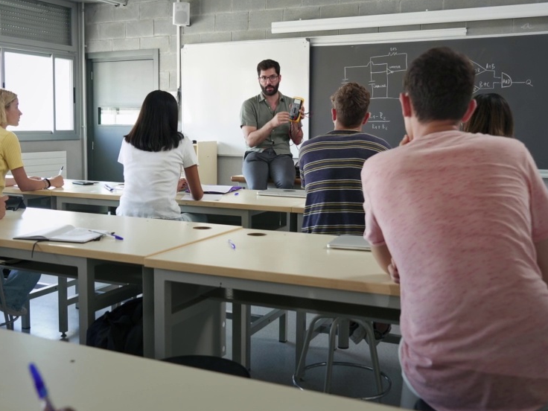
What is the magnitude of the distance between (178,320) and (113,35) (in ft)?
20.7

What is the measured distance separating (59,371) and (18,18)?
6.95 metres

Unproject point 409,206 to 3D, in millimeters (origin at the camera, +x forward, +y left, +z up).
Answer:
(1427, -290, -2)

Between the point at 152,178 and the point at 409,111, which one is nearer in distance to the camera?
the point at 409,111

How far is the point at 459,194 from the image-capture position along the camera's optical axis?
1371 millimetres

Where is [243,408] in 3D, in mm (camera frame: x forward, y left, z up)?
(997, 49, -313)

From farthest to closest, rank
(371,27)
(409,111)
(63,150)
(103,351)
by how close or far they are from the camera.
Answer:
(63,150)
(371,27)
(409,111)
(103,351)

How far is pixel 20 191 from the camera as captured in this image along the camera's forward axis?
4.40 m

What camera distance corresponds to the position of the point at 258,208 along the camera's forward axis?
3607 mm

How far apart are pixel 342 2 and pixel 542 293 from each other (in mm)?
5598

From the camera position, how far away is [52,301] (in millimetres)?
4393

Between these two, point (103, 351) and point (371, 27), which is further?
point (371, 27)

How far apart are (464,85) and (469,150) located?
0.18 m

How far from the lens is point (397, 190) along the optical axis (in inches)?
57.3

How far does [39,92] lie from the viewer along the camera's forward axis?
24.9ft

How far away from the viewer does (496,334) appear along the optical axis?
133 centimetres

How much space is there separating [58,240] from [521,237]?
1.63 meters

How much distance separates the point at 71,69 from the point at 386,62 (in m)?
4.01

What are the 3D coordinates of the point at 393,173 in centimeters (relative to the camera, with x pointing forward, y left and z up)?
(146, -26, 7)

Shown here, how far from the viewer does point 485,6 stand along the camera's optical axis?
5.98 m

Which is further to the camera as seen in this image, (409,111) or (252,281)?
(252,281)

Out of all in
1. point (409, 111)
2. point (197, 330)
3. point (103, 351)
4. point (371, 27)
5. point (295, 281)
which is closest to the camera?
point (103, 351)

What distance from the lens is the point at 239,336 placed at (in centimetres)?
284
